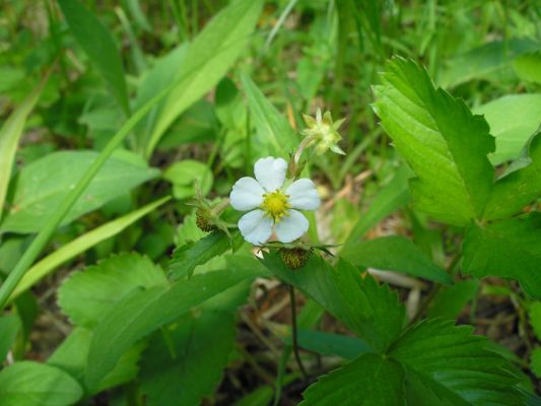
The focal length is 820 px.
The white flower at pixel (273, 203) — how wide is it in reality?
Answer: 1.6 centimetres
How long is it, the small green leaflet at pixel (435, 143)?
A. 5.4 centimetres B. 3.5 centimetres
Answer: B
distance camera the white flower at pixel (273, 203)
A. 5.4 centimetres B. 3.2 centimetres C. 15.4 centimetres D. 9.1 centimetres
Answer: C
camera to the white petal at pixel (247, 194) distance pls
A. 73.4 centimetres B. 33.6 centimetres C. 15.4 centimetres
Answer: C
